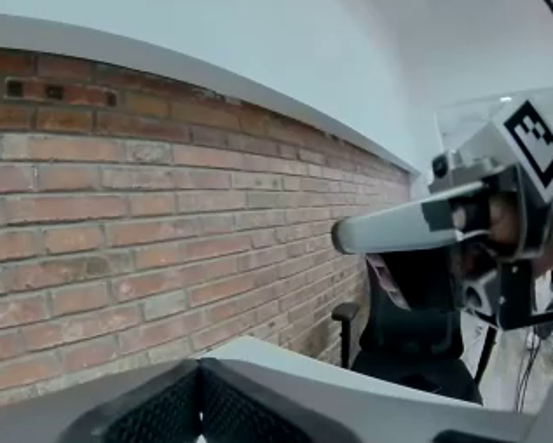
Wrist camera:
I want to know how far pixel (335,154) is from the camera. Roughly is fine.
Approximately 127 cm.
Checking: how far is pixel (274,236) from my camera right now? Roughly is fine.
That's 84 cm.
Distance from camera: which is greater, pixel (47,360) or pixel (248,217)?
pixel (248,217)
